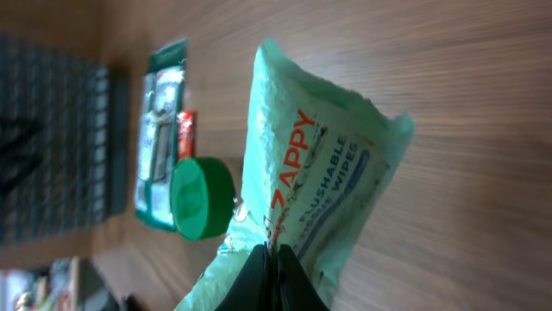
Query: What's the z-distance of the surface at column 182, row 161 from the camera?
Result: 22.4 centimetres
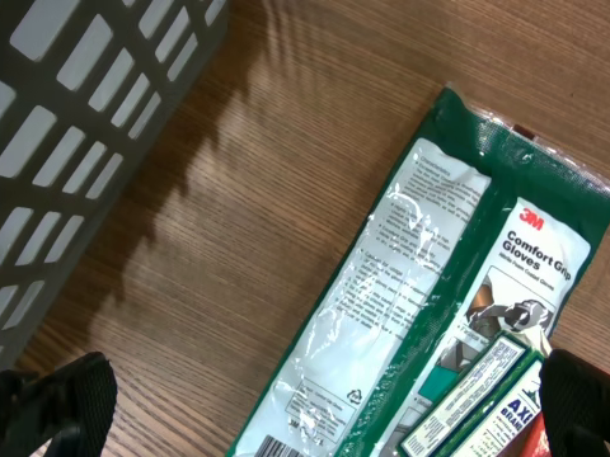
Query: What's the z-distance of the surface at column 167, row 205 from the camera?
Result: 26.4 centimetres
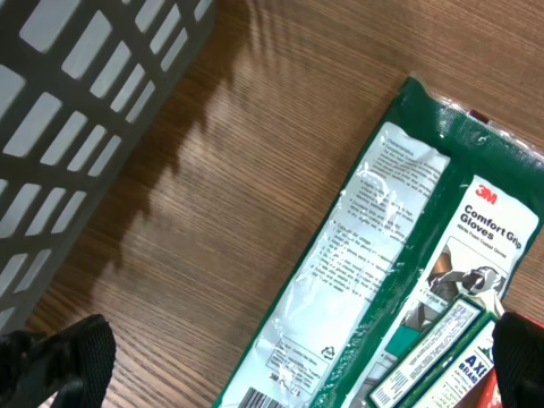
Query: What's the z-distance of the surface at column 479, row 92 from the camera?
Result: 25.7 centimetres
